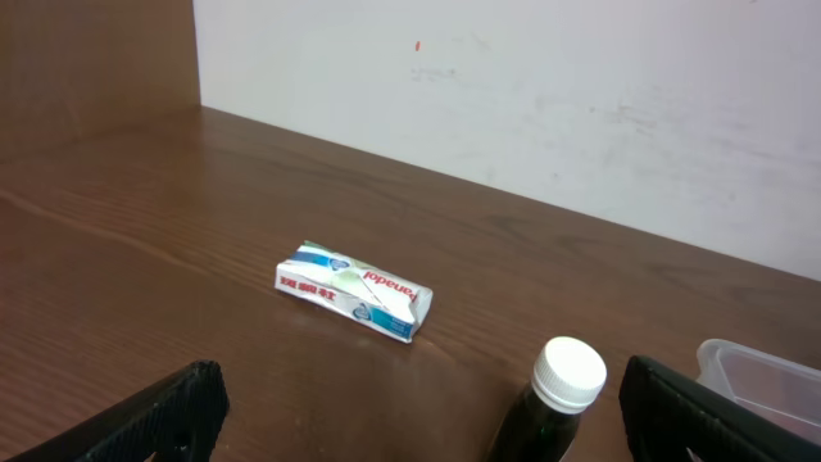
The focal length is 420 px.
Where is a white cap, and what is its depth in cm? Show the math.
Pixel: (568, 371)
Endpoints: (553, 407), (584, 343)
Size in the image = √((584 - 553)² + (407 - 343)²) = 71 px
True size ≈ 3.3 cm
Distance from the camera = focal length · true size / size in the image = 420 · 3.3 / 71 = 19.5 cm
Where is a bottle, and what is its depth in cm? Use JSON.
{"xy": [540, 424], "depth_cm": 19.1}
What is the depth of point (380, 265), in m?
0.410
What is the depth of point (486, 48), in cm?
52.4
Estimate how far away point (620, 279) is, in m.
0.466
